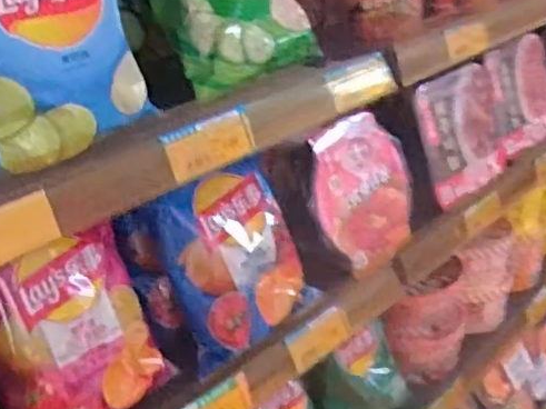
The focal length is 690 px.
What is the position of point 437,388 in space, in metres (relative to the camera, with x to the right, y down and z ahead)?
(0.239, 0.267, 0.985)

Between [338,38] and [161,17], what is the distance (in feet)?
0.909

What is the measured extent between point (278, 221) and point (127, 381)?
208mm

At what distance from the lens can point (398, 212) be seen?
0.815 m

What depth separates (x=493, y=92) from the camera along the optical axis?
3.186ft

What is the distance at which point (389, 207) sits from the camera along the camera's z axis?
0.807 meters

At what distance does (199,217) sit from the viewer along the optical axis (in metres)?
0.644

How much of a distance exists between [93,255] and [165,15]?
22.5 cm

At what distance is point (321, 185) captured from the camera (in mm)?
740

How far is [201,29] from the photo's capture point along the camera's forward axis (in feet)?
1.953

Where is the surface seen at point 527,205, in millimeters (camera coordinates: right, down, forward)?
(424, 1, 1126)

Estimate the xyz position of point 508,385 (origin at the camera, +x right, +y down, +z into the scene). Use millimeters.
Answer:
(402, 308, 1152)

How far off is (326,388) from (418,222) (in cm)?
24.3

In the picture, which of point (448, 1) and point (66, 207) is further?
point (448, 1)

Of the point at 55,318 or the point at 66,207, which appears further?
the point at 55,318

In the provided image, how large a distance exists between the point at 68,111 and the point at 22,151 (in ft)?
0.132

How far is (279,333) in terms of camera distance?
2.268 feet

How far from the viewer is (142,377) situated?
0.616 meters

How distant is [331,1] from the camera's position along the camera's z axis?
2.693 ft

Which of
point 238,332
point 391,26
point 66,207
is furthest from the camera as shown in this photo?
point 391,26

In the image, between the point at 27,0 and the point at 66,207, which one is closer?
the point at 27,0

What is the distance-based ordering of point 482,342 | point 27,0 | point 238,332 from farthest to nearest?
point 482,342 → point 238,332 → point 27,0

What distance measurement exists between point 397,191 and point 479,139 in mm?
194
